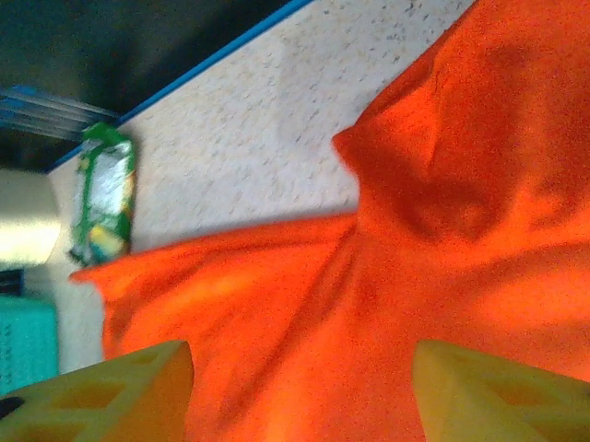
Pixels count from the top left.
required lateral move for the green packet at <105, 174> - Left.
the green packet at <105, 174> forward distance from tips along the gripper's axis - 11.4 in.
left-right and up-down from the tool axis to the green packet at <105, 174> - 7.9 in left, then 1.8 in down.
